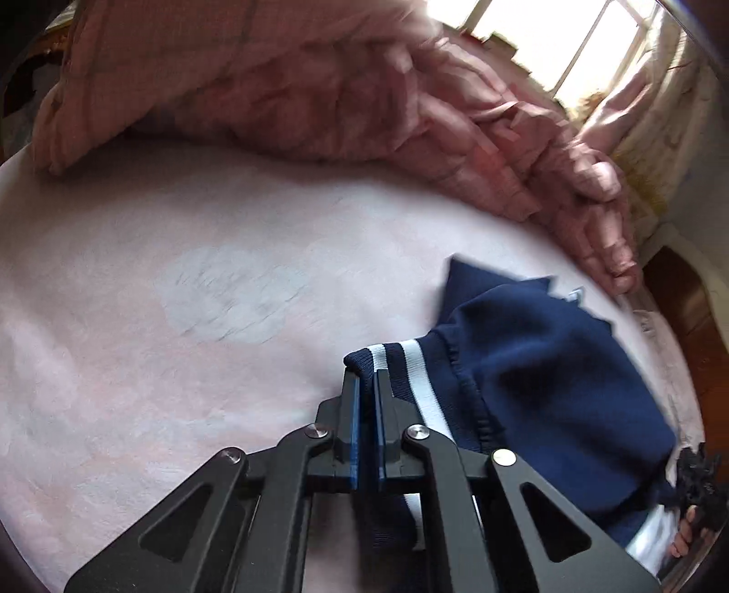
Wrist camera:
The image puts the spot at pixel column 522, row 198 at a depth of 15.1 inches.
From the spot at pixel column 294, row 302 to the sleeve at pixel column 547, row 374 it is 5.6 inches.
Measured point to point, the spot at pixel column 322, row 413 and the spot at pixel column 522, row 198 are 18.0 inches apart.
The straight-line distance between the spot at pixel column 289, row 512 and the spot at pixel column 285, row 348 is 3.4 inches.
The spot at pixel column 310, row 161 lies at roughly 9.4 inches from the camera.
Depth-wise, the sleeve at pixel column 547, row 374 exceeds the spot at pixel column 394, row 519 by 1.5 inches.
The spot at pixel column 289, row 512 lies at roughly 1.9 inches from the camera.
